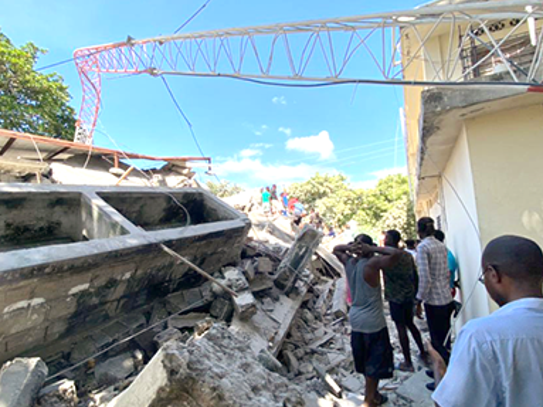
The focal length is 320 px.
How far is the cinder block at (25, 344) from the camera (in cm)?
275.4
